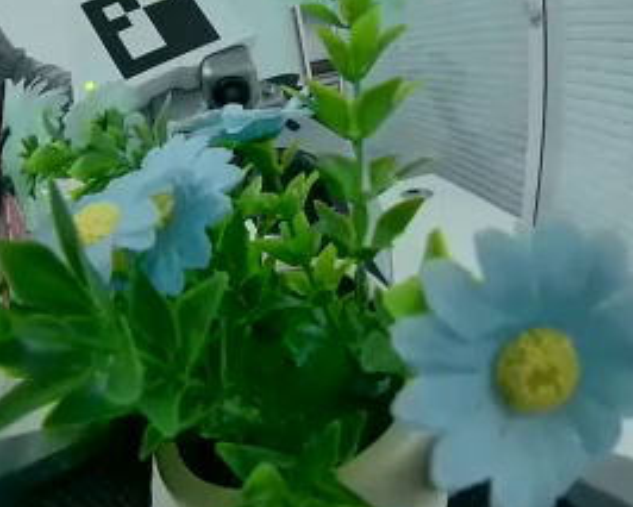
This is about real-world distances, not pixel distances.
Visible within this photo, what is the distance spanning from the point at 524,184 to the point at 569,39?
10.62 inches

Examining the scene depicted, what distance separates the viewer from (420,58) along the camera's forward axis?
89.1cm

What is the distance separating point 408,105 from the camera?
104.5 centimetres

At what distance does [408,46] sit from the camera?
0.924 metres

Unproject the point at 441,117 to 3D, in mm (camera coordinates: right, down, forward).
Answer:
(330, -355, 892)

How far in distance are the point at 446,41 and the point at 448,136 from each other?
0.238 meters

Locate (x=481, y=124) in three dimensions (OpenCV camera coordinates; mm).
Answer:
(371, -285, 745)

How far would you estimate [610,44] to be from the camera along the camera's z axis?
38.9 centimetres

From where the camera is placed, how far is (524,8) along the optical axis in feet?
1.563

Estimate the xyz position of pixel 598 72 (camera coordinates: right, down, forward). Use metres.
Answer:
(0.423, -0.266, 0.429)

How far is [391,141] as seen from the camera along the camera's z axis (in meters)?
1.241

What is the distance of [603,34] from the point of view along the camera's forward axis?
394 millimetres

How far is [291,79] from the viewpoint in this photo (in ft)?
3.758

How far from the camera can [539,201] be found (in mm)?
619
